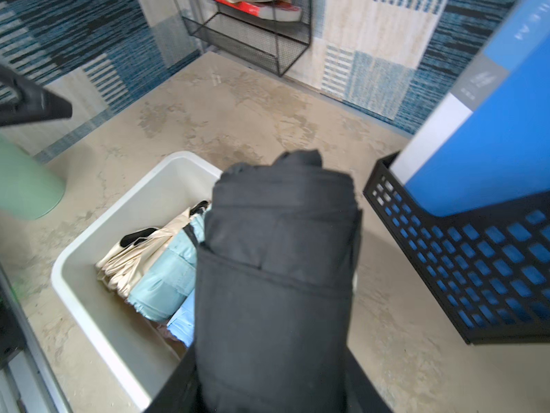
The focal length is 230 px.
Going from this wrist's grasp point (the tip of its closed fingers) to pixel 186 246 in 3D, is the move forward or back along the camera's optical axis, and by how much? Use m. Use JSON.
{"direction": "forward", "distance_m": 0.197}

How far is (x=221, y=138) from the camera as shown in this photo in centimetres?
55.0

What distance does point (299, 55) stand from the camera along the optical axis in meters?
0.546

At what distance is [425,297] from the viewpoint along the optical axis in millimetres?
361

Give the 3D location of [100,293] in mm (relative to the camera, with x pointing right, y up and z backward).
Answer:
(-218, -102, -283)

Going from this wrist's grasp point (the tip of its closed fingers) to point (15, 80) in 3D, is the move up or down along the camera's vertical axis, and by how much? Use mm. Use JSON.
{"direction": "up", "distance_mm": 123}

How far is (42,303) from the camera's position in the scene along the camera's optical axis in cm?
38.7

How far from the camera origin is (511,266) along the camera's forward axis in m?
0.241

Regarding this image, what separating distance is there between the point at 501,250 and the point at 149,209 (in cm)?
42.7

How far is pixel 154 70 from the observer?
0.702m

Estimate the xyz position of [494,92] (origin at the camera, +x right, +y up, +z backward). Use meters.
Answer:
(0.236, 0.115, -0.256)

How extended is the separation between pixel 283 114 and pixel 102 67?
49.5 cm

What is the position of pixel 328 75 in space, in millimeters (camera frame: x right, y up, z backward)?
(134, 306, -584)

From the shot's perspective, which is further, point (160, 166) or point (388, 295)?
point (388, 295)

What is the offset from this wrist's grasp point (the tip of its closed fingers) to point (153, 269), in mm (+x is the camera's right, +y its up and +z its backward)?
(-147, -22, -183)

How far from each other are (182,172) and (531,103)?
0.412 meters

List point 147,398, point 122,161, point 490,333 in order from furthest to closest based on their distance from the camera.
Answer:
point 122,161 → point 490,333 → point 147,398

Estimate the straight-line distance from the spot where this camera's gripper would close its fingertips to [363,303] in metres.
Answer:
0.311

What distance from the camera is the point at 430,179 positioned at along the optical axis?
336mm

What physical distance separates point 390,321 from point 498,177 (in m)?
0.220

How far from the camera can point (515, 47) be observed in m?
0.235

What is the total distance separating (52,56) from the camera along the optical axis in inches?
20.17

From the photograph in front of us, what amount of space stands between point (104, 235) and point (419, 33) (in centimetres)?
59.8

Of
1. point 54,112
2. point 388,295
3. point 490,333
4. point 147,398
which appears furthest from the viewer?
point 388,295

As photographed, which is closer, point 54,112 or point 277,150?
point 54,112

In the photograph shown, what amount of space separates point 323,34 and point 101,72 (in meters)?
0.578
